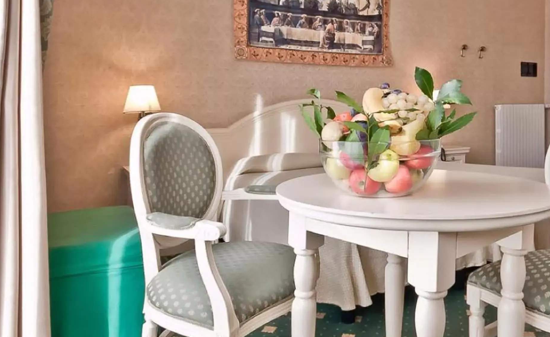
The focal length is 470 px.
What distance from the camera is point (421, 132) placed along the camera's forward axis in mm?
1229

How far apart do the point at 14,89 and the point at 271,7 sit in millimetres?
2857

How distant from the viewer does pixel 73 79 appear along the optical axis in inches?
141

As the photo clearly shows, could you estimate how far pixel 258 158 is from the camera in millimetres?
3459

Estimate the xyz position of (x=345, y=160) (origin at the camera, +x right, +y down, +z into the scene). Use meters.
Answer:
(0.19, -0.02, 1.25)

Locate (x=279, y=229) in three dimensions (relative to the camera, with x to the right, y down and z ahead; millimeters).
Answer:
(34, 342, 2703)

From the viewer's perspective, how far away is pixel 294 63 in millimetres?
4345

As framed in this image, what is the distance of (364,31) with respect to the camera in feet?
15.1

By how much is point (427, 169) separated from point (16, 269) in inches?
53.9

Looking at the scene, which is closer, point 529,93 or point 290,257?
point 290,257

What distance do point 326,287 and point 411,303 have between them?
57 centimetres

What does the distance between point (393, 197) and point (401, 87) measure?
387cm

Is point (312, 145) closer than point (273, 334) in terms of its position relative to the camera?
No

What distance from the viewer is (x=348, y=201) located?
48.1 inches

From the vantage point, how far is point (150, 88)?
135 inches

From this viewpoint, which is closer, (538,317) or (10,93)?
(538,317)

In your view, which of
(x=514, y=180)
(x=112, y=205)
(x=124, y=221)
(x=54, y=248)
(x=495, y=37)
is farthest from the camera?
(x=495, y=37)

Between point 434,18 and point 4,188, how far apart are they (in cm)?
457

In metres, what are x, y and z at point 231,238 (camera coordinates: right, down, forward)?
(-0.24, 0.40, 2.85)

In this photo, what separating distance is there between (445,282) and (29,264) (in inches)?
54.4

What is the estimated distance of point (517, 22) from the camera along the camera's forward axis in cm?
559

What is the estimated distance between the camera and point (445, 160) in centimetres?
451

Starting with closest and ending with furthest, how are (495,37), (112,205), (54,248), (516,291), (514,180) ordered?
1. (516,291)
2. (514,180)
3. (54,248)
4. (112,205)
5. (495,37)
